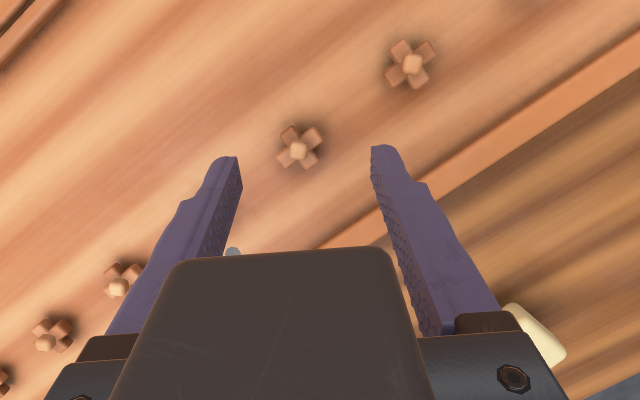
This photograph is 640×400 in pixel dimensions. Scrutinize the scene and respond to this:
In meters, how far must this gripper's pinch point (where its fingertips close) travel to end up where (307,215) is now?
0.07

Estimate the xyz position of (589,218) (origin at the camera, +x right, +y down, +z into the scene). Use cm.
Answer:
(19.5, 1.3, 26.3)

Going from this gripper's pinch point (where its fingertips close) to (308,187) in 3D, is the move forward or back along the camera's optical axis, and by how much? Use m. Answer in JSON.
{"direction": "forward", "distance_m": 0.057}

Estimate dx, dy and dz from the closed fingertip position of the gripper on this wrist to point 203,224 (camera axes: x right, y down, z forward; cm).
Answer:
(-3.1, 2.3, -5.1)

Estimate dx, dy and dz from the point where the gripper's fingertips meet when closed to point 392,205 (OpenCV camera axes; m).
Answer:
(0.031, 0.017, -0.045)

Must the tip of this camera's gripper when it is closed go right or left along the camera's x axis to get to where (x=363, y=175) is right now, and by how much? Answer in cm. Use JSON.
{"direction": "right", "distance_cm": 3.3}

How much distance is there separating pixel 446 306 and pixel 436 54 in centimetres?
16.0

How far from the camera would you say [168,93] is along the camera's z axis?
0.21m

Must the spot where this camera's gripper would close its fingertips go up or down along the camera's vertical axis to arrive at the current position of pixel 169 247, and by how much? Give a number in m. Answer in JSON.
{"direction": "down", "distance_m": 0.029}

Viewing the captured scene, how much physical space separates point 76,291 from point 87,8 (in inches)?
7.14

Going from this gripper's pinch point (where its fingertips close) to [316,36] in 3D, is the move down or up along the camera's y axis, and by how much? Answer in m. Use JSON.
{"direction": "up", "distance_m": 0.073}

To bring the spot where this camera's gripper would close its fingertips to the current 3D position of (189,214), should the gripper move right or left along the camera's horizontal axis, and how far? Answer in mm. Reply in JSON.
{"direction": "left", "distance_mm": 37}

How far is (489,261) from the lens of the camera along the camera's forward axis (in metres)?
0.28

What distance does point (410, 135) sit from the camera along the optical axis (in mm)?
213

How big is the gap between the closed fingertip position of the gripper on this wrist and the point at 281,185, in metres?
0.06

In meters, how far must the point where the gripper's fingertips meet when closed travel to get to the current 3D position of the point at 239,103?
0.07

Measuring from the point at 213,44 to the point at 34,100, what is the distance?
0.11m

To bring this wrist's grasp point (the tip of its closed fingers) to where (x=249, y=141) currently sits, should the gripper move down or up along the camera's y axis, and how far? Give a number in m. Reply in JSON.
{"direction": "up", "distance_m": 0.020}

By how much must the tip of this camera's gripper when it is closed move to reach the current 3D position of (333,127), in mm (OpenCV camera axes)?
(15, -27, 44)

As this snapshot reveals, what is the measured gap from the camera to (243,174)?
0.22 m
